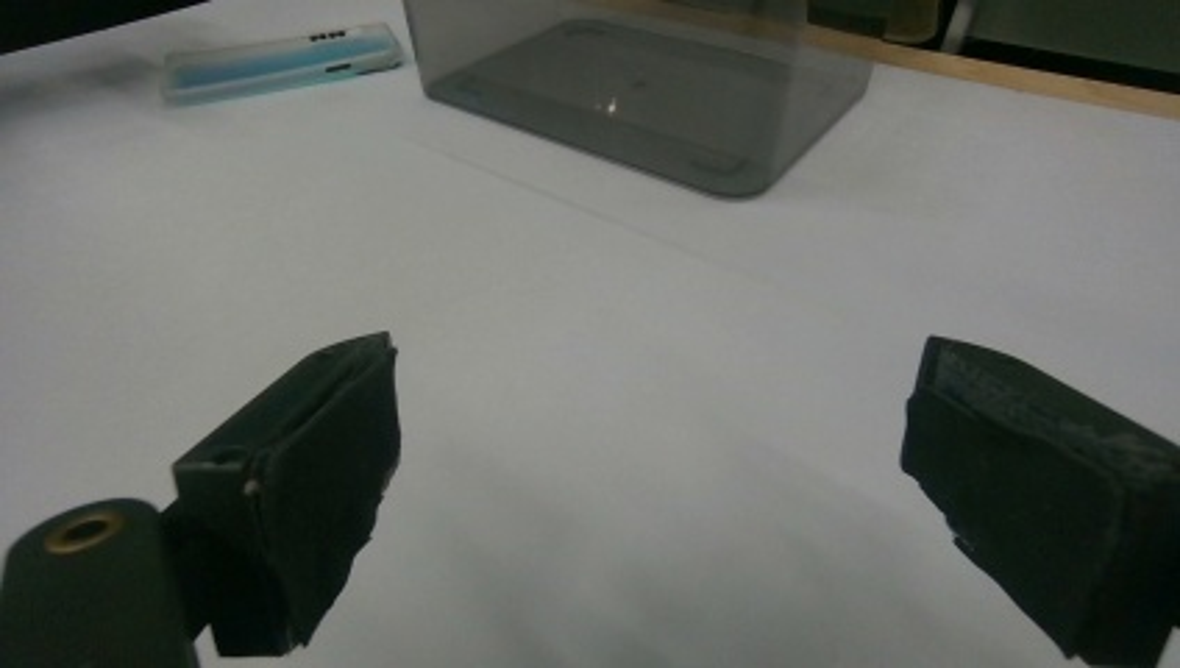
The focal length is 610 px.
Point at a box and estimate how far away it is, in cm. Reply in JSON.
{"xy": [694, 90], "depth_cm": 24.8}
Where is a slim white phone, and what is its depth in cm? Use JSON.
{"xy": [215, 76], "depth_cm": 38.4}
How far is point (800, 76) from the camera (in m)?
0.245
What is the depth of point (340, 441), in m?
0.075
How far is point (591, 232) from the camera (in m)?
0.259
